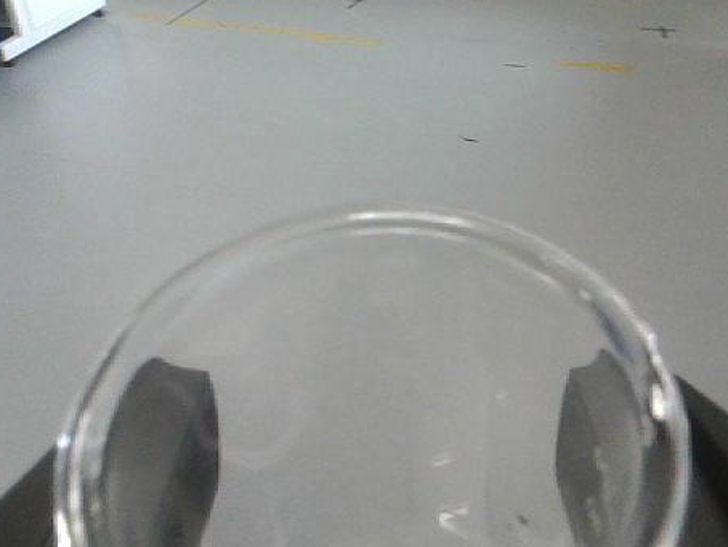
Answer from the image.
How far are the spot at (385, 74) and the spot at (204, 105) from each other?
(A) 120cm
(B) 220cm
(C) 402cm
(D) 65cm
(D) 65cm

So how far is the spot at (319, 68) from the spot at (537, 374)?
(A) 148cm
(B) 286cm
(B) 286cm

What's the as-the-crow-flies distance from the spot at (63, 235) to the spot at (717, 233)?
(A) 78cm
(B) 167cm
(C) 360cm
(B) 167cm

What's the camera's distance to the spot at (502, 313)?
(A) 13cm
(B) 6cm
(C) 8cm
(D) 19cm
(A) 13cm

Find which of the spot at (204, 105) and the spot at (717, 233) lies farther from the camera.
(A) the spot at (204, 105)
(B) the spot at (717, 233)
(A) the spot at (204, 105)

